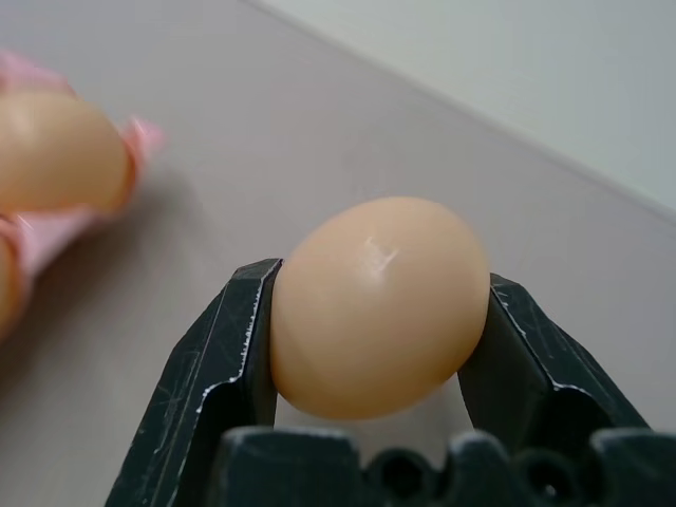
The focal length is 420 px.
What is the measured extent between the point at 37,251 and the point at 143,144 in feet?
0.152

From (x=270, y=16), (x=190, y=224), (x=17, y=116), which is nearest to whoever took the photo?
(x=17, y=116)

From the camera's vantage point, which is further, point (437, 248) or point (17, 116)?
point (17, 116)

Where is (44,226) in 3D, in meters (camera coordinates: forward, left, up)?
(0.108, 0.076, 0.007)

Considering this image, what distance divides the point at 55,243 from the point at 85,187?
0.058ft

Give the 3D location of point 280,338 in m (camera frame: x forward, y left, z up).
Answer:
(0.073, 0.009, -0.015)

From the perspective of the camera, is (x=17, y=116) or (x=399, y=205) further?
(x=17, y=116)

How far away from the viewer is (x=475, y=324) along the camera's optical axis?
0.074m

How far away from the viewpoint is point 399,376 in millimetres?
69

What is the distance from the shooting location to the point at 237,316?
0.071m

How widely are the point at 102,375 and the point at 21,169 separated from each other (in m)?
0.059

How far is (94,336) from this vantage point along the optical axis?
0.388 ft

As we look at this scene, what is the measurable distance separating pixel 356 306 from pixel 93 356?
87 millimetres

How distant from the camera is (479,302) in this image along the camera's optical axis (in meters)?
0.075

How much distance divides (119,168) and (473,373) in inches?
4.41

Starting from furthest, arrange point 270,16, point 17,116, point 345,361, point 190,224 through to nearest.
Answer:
1. point 270,16
2. point 190,224
3. point 17,116
4. point 345,361

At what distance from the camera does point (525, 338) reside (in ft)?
0.218

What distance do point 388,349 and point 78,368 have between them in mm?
91

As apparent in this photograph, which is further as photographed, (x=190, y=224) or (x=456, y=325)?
(x=190, y=224)

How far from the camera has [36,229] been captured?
107mm

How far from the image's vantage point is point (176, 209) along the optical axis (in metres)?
0.147

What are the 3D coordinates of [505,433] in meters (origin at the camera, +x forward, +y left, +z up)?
(0.067, -0.028, -0.029)

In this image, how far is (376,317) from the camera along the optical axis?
0.223 feet
